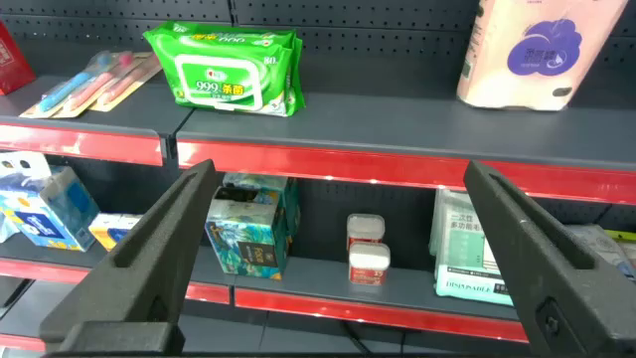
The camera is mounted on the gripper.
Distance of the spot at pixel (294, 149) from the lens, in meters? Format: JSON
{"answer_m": 0.411}
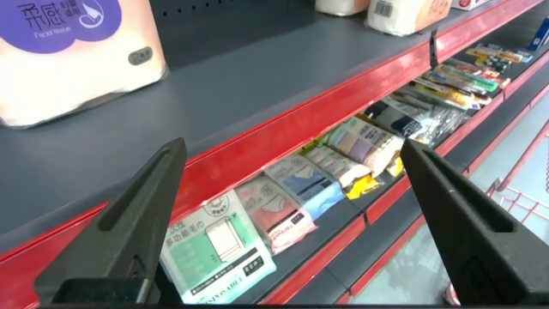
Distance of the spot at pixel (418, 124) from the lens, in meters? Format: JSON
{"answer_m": 0.753}
